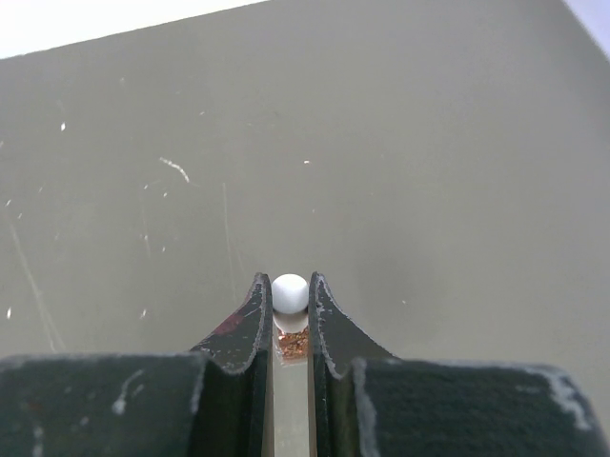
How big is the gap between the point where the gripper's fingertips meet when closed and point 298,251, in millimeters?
159

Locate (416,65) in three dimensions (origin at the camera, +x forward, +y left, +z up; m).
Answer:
(0.381, -0.115, 0.171)

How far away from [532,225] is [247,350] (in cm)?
30.5

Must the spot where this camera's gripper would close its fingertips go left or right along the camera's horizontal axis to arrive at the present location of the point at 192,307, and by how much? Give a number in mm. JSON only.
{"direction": "left", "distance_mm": 86}

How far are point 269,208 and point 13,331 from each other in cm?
22.7

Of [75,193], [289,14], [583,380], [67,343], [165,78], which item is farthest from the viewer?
[289,14]

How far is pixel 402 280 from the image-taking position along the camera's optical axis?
0.29 m

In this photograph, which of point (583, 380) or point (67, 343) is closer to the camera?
point (583, 380)

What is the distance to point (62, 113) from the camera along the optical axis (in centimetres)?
38.2

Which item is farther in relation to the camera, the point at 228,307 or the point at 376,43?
the point at 376,43

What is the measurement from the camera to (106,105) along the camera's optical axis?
15.08 inches

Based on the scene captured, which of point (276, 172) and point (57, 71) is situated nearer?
point (276, 172)

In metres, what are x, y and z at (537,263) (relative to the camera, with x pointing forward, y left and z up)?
(0.294, -0.184, -0.025)

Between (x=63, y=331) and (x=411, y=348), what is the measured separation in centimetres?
27.0

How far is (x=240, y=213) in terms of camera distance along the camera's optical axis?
12.79 inches

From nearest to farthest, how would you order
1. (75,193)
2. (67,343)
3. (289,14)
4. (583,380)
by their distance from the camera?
(583,380), (67,343), (75,193), (289,14)

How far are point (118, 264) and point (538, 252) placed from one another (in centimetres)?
34.5

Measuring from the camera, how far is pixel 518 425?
0.03 metres

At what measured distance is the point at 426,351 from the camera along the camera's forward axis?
10.71 inches

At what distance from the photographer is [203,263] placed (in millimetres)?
309

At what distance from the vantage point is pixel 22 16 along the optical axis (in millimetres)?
415

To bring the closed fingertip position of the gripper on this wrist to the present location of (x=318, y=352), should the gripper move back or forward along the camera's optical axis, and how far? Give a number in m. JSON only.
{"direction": "back", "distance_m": 0.071}

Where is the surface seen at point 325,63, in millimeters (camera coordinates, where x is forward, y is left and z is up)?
(389, -21, 176)

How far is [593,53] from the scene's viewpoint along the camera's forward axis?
376 millimetres

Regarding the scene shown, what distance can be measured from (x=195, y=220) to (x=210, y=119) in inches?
4.32

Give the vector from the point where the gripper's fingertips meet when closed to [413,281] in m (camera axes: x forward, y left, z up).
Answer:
(0.144, -0.089, -0.019)

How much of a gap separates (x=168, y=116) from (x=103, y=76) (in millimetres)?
100
